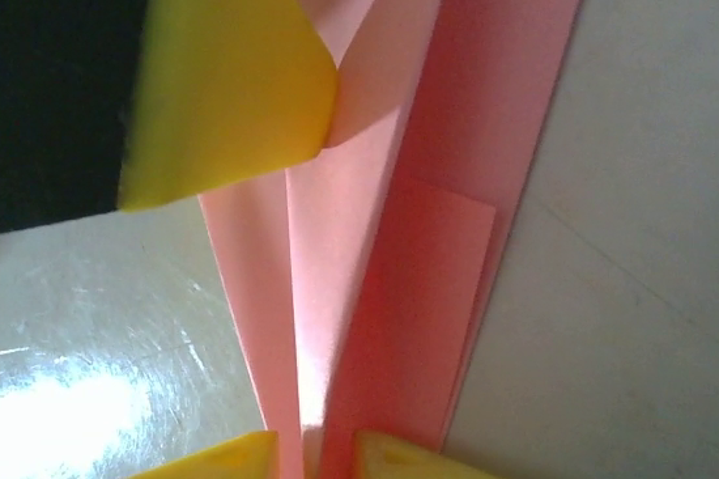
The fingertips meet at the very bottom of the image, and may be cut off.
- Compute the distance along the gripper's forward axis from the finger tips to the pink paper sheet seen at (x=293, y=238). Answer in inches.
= 0.9
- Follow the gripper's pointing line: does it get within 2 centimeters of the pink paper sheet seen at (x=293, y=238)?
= No.
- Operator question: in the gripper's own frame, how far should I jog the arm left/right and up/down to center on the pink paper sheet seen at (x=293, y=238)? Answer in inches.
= 0.2 to the left, then 1.3 up
